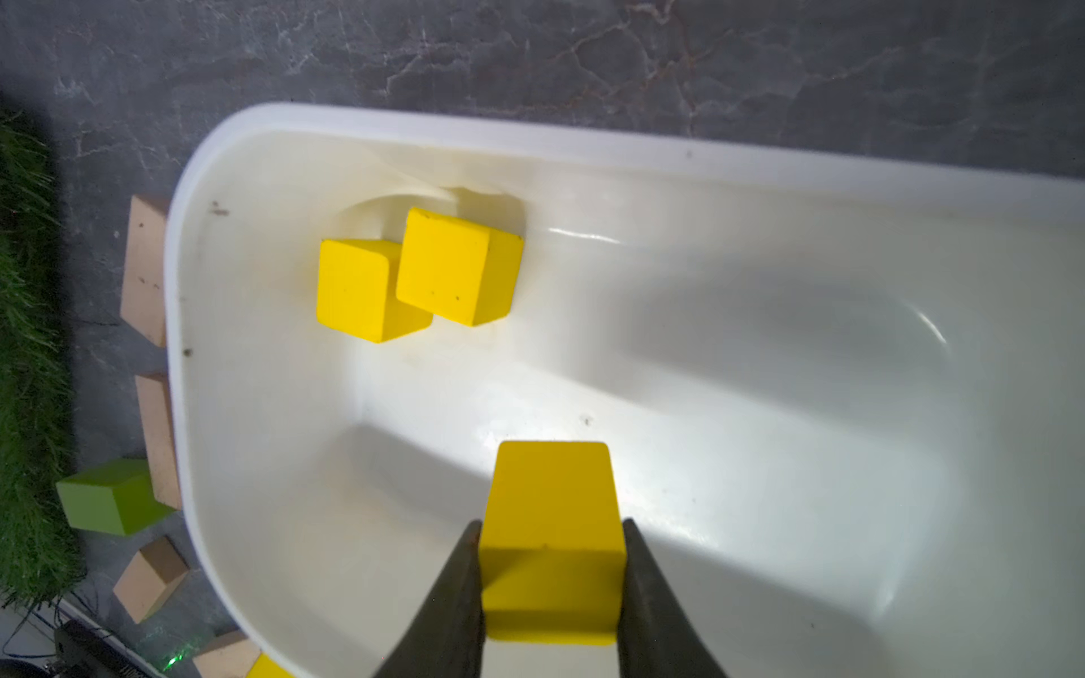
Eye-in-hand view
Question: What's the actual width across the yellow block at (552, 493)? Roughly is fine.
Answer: Around 3 centimeters.

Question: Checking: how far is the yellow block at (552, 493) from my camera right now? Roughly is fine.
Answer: Around 9 centimeters.

